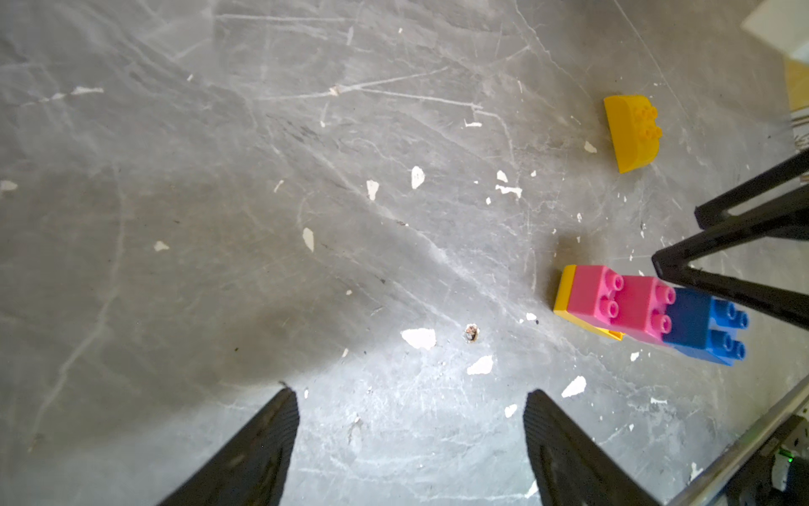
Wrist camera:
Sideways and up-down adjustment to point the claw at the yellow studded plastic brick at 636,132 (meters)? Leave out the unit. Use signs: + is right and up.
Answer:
0.190, 0.060
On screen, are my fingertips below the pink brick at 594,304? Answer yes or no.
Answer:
yes
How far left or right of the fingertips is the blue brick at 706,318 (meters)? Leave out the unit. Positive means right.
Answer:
0.159
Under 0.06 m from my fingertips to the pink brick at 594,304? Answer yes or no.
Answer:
no
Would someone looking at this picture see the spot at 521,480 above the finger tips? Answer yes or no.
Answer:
no
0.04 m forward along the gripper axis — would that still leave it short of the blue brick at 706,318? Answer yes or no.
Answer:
yes
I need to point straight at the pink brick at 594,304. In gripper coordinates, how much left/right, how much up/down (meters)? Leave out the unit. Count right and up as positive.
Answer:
0.117, -0.023
